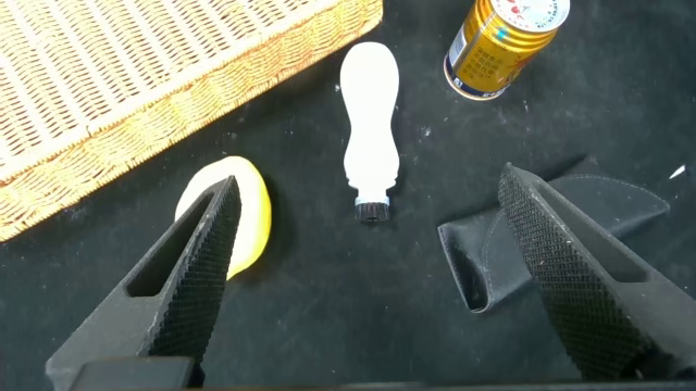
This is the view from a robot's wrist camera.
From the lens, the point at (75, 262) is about 27.0 cm away.
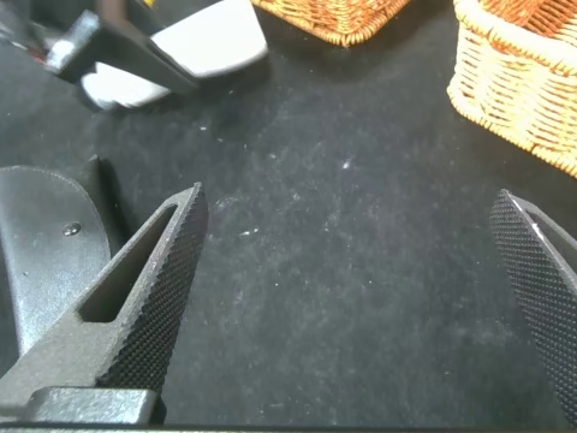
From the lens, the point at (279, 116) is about 28.3 cm away.
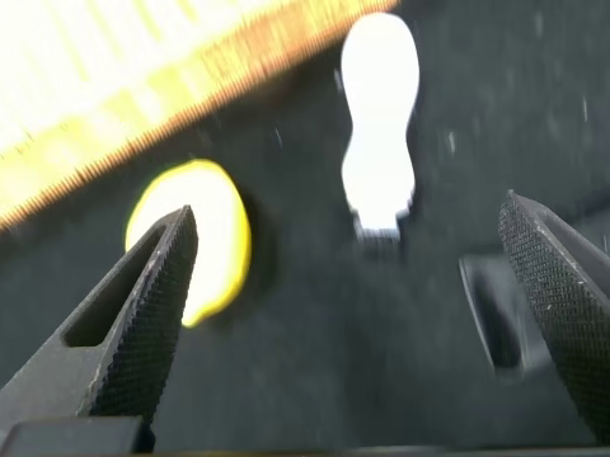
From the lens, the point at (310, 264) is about 26.9 cm away.
